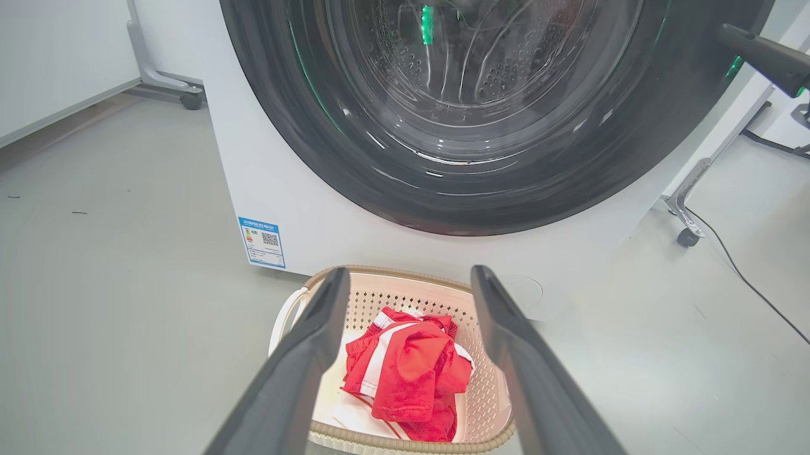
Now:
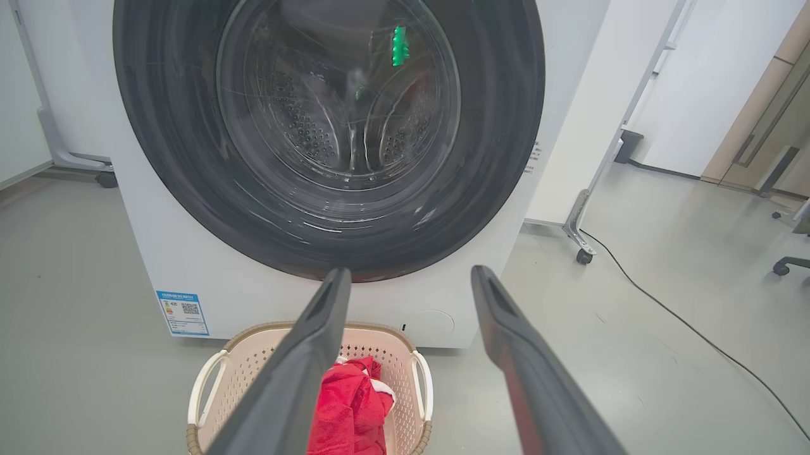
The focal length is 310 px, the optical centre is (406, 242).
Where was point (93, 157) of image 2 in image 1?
[178, 77]
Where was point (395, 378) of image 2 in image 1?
[472, 343]
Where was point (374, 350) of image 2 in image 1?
[454, 310]
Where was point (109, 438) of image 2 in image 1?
[193, 357]
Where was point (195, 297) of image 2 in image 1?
[275, 228]
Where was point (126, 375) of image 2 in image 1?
[209, 298]
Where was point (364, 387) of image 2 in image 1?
[447, 350]
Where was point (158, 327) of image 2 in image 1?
[239, 254]
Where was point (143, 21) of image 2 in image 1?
out of view
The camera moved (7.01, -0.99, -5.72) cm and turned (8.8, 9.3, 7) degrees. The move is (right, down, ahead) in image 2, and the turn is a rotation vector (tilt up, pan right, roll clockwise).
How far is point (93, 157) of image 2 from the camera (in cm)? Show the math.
Same point in image 1: (178, 77)
Lens distortion: too large to triangulate
Depth ≈ 88.7 cm
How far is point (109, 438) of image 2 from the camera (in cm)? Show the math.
Same point in image 1: (193, 357)
Lens distortion: too large to triangulate
Depth ≈ 39.0 cm
